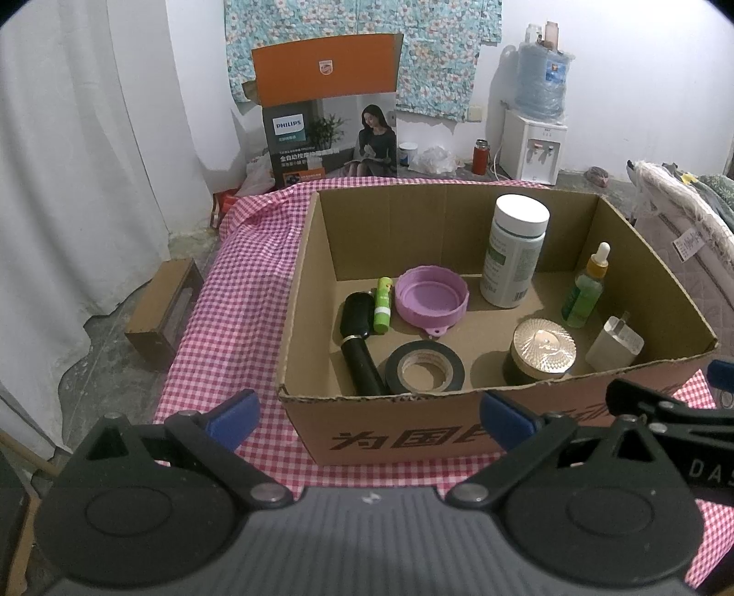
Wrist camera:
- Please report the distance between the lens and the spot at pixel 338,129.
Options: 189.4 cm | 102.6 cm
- 102.6 cm
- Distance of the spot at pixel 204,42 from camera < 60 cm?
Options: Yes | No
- No
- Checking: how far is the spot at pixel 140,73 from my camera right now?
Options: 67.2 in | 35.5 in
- 35.5 in
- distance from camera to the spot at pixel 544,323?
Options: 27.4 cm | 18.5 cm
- 27.4 cm
